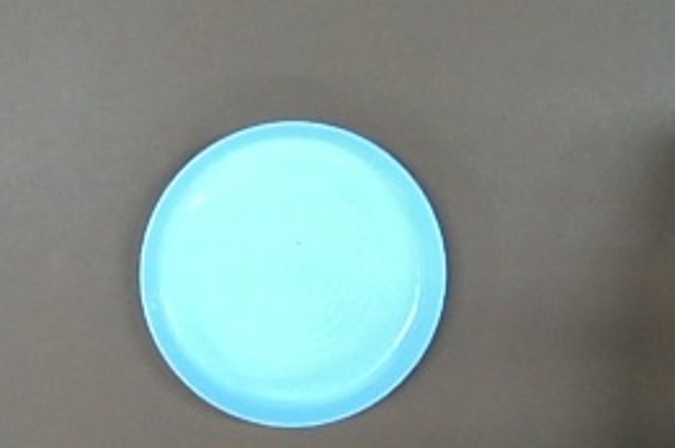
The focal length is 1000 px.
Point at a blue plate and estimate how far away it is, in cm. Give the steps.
Location: (294, 258)
Opposite edges: (140, 274), (444, 274)
Apparent size = 444 - 140 = 304 px
Physical size ≈ 18.6 cm
Distance from the camera = focal length · physical size / apparent size = 1000 · 18.6 / 304 = 61.2 cm
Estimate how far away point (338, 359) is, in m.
0.625
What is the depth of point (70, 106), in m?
0.612
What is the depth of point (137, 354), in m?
0.633
